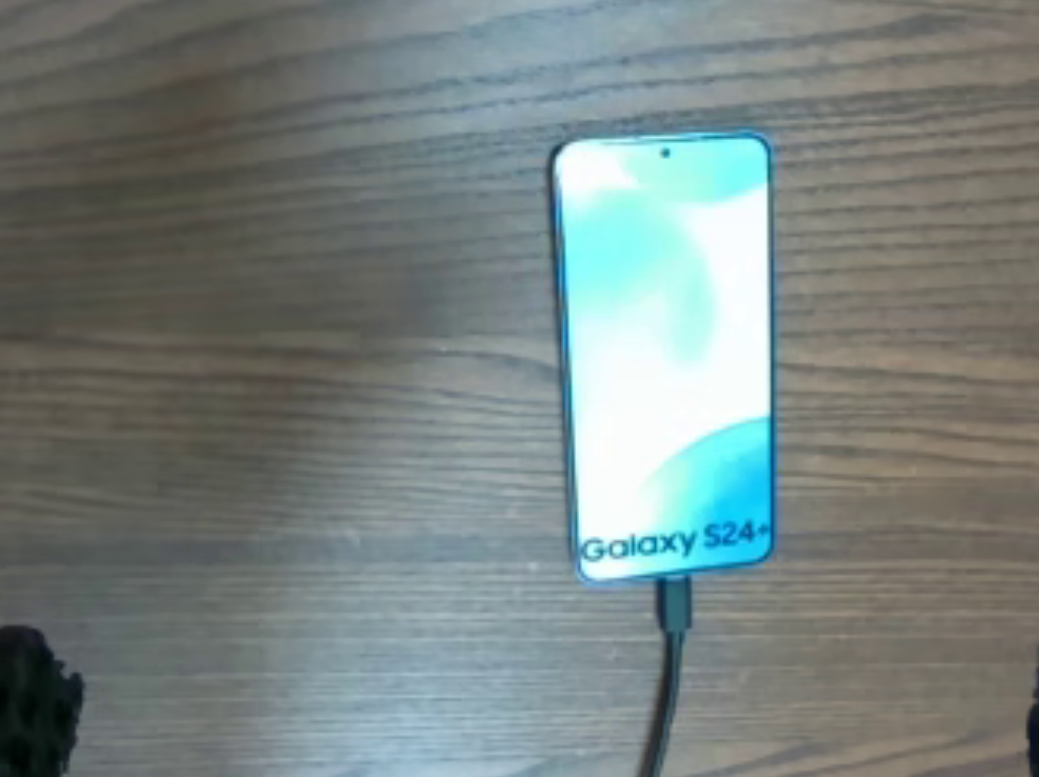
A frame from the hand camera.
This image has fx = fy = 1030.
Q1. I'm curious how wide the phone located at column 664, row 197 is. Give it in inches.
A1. That'd be about 2.9 in.

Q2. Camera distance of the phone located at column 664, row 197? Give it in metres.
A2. Its depth is about 0.345 m.

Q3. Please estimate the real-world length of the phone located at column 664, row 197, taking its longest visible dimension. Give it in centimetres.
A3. My estimate is 15.6 cm.

